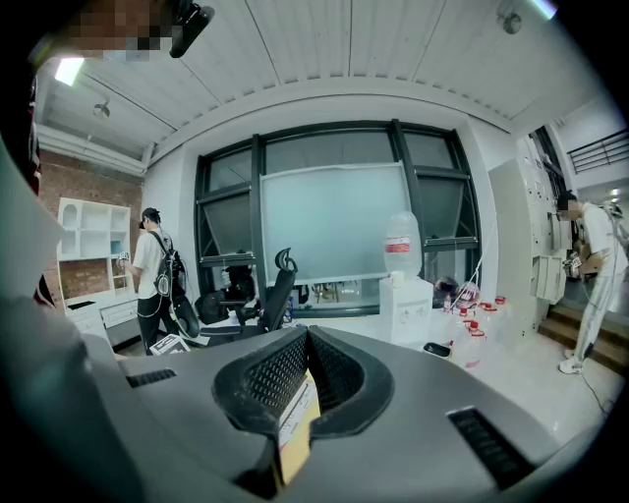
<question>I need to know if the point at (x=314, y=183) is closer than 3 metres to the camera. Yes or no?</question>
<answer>yes</answer>
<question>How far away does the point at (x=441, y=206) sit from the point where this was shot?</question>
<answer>about 1.38 metres</answer>
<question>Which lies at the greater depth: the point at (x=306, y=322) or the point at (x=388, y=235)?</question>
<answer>the point at (x=306, y=322)</answer>
